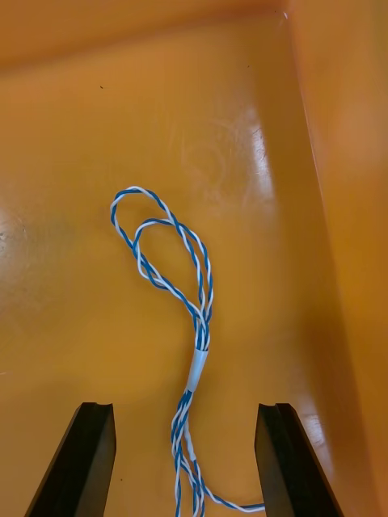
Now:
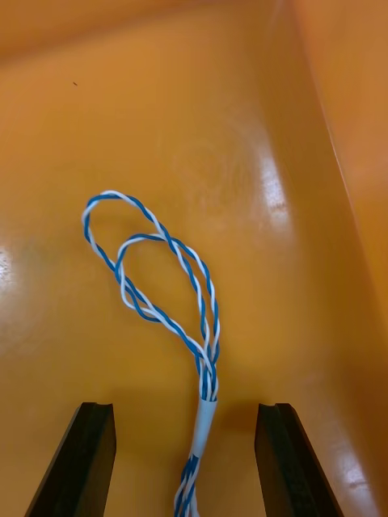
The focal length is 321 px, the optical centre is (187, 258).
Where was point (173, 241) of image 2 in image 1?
[180, 226]
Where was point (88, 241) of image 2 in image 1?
[113, 224]
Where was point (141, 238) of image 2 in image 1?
[154, 222]
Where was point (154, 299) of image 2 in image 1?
[163, 271]
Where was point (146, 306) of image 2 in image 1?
[156, 276]
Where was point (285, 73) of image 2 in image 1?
[279, 87]
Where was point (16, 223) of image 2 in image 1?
[51, 205]
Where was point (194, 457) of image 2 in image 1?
[188, 392]
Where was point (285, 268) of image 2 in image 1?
[268, 251]
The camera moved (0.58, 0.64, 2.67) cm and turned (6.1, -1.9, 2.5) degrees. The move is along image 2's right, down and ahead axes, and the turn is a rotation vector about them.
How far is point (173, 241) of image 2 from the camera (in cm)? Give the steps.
In image 1: (180, 226)
Lens distortion: small
With the camera's turn undone = (180, 226) rotated by (-6.1, 1.9, -2.5) degrees = (190, 260)
Parallax in y = 260 − 241 = 19 px
Pixels from centre = 260 − 258 = 2 px
Depth = (focal length × move down − pixels from centre × move ahead) ÷ parallax = (321 × 0.64 − 2 × 2.67) ÷ 19 = (205.44 − 5.34) ÷ 19 = 200.1 ÷ 19 = 10.5 cm
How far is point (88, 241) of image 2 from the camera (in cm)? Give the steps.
In image 1: (113, 224)
Lens distortion: small
With the camera's turn undone = (113, 224) rotated by (-6.1, 1.9, -2.5) degrees = (124, 261)
Parallax in x = 124 − 88 = 36 px
Pixels from centre = 124 − 187 = -63 px
Depth = (focal length × move right − pixels from centre × move ahead) ÷ parallax = (321 × 0.58 − (-63) × 2.67) ÷ 36 = (186.18 − (-168.21)) ÷ 36 = 354.39 ÷ 36 = 9.8 cm
